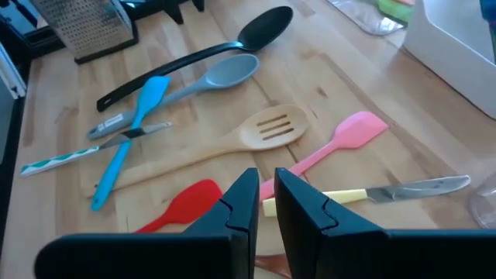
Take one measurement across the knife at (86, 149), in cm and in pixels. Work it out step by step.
Real span ~ 21.7 cm
Edge pixels: (20, 173), (168, 122)
Span in pixels = sqrt((168 - 20)**2 + (173 - 122)**2) = 157 px
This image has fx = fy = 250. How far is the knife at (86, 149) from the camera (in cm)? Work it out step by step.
Depth = focal length * real span / span in pixels = 250 * 21.7 / 157 = 34.6 cm
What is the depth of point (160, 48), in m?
0.47
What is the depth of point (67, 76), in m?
0.47
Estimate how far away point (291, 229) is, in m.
0.08
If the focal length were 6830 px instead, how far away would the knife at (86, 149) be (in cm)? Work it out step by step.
Depth = focal length * real span / span in pixels = 6830 * 21.7 / 157 = 944.0 cm
